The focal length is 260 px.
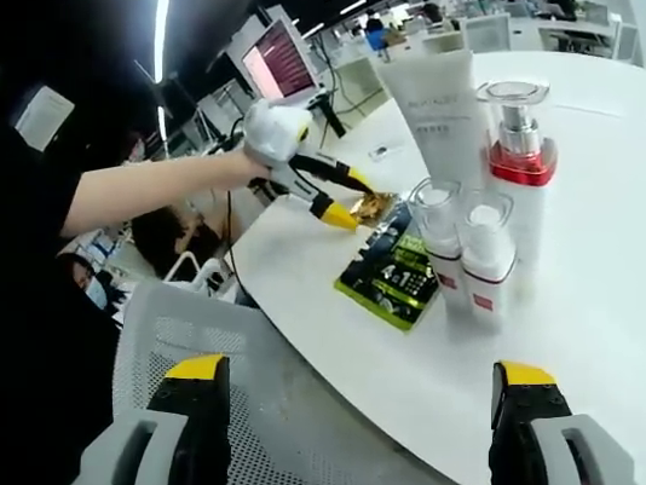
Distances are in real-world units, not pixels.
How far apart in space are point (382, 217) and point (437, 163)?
182mm

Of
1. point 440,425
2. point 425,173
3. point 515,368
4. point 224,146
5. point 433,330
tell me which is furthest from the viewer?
point 224,146

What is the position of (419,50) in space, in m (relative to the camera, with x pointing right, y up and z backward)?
(0.880, 1.920, -1.852)

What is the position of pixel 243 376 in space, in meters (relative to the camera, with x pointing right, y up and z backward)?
(-0.088, -0.141, -0.234)

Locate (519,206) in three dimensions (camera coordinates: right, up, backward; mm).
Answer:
(106, 20, -108)

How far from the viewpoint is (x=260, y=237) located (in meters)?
0.50

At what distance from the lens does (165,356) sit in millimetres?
192

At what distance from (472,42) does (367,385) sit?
1912mm

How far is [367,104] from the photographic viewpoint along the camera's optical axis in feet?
10.18

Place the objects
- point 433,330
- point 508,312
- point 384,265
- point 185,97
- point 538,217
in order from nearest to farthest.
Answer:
point 538,217 < point 508,312 < point 433,330 < point 384,265 < point 185,97

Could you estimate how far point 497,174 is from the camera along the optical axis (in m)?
0.11

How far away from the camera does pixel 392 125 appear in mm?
530

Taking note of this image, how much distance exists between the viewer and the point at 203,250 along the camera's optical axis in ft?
4.96

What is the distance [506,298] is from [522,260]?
3.0 cm

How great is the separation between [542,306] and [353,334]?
17.9cm

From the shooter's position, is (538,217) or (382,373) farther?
(382,373)

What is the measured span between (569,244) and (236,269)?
0.51 metres

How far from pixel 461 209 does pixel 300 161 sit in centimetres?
27.6

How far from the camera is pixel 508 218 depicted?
101 mm

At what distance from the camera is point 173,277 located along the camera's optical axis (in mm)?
1328

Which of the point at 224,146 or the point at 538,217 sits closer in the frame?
the point at 538,217

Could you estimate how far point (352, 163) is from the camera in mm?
489

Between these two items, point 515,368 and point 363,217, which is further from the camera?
point 363,217
